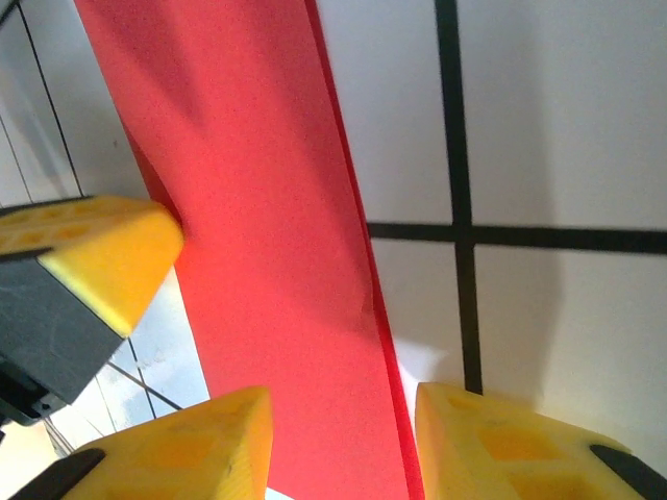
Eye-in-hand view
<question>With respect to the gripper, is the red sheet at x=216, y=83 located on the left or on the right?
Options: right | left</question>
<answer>left</answer>
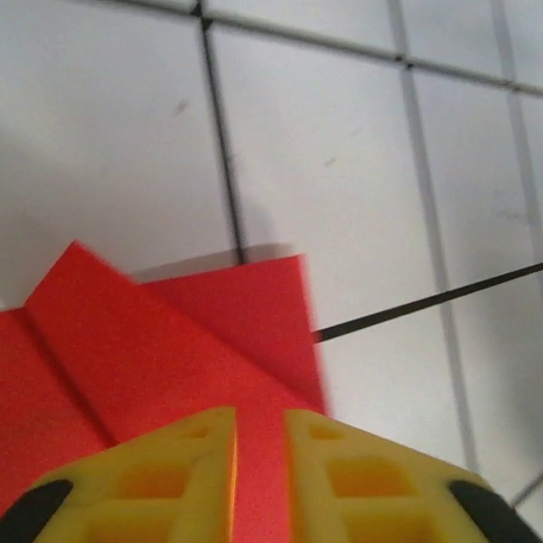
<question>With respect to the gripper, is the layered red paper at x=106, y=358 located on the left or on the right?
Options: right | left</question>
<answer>left</answer>
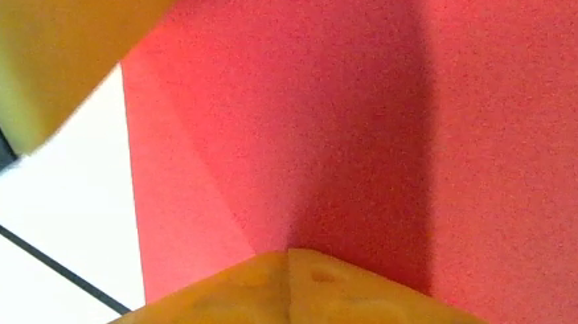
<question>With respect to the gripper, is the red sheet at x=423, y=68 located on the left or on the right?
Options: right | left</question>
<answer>right</answer>
